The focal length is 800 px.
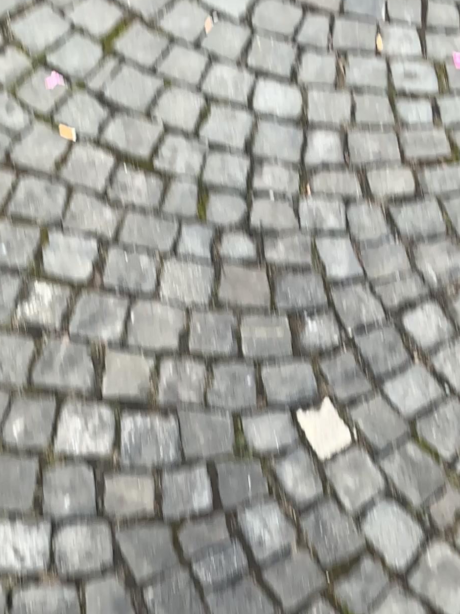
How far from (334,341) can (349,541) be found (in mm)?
362

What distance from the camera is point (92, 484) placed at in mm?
1272

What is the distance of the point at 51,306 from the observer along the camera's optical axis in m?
1.42

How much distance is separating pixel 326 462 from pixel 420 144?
0.74 metres

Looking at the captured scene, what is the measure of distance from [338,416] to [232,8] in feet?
3.18

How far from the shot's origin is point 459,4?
191 cm

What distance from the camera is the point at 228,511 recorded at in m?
1.28

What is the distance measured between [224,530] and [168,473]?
0.13 metres

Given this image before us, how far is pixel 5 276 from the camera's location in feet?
4.73

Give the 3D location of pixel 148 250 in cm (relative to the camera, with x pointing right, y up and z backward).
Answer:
(-15, 11, -150)

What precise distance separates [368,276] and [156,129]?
0.52 m

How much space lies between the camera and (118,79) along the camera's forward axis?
1.68 metres

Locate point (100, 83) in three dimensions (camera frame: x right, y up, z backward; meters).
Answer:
(-0.27, 0.46, -1.68)

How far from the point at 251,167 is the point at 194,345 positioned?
42 centimetres

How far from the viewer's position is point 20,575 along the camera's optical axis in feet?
3.90

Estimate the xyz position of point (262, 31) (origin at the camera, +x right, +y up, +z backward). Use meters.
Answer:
(0.07, 0.60, -1.79)

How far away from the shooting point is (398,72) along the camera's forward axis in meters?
1.79

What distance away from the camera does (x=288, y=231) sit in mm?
1561
